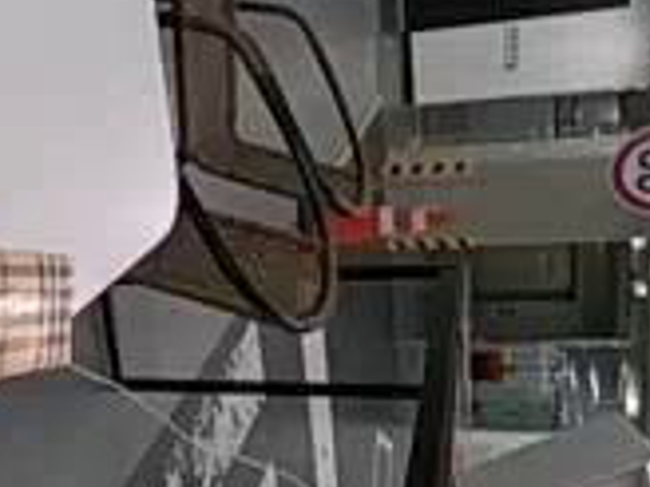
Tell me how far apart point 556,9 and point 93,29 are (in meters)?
9.869

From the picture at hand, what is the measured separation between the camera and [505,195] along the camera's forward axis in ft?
27.028

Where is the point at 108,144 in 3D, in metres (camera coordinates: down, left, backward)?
(-0.059, 0.128, -0.498)

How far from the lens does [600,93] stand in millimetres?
9993

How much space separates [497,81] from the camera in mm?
10025

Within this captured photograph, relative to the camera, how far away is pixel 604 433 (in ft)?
3.875

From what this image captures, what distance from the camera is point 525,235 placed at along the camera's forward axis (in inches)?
327.63

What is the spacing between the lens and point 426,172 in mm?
8271

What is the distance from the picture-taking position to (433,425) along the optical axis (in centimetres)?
127.7

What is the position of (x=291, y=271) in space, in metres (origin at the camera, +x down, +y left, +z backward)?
(0.050, 0.067, -1.556)

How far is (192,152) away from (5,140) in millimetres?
1468

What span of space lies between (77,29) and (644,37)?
10057 mm

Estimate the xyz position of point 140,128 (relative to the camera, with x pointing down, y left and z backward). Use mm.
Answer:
(-74, 118, -542)

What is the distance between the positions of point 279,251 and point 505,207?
6890 millimetres

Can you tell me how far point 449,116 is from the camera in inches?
401.82

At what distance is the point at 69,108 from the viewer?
17.80 inches
